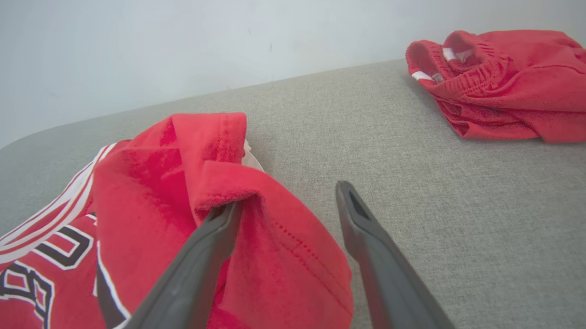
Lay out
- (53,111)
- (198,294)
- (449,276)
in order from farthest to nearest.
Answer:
(53,111)
(449,276)
(198,294)

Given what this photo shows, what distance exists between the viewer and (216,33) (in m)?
0.44

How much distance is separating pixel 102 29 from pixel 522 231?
657 millimetres

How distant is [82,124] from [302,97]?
0.37 m

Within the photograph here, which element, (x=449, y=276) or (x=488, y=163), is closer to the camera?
(x=449, y=276)

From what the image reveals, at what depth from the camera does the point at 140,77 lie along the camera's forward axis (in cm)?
50.7

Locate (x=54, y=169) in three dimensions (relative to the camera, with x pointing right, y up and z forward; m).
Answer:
(-0.293, -0.006, 0.284)

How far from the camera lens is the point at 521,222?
13.3 centimetres

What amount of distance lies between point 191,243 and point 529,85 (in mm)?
223

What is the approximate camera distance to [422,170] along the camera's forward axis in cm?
17.0

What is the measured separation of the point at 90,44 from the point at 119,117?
0.797 feet

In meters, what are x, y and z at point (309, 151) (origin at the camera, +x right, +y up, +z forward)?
(0.014, 0.012, 0.208)

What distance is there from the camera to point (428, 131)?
0.640ft

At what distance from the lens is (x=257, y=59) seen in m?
0.47

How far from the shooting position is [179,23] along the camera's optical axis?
1.402ft

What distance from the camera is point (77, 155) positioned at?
293 millimetres

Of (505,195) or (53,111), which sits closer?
(505,195)
